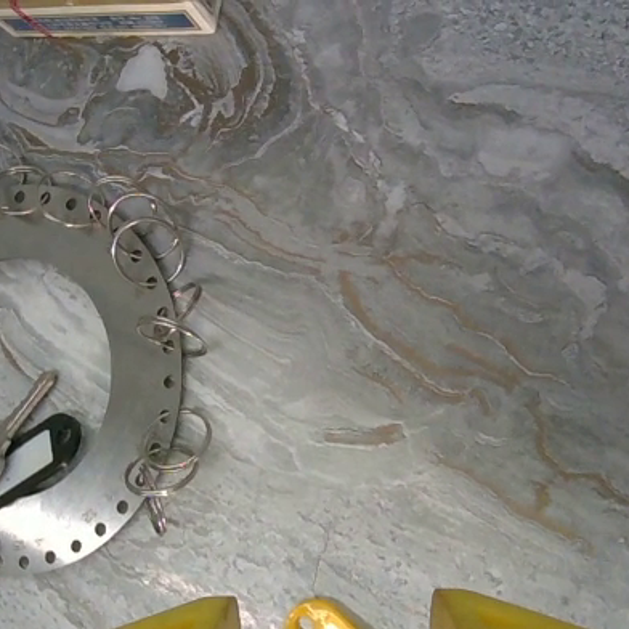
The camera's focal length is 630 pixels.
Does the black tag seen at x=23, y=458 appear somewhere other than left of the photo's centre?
no
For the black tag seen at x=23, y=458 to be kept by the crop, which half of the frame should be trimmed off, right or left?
right
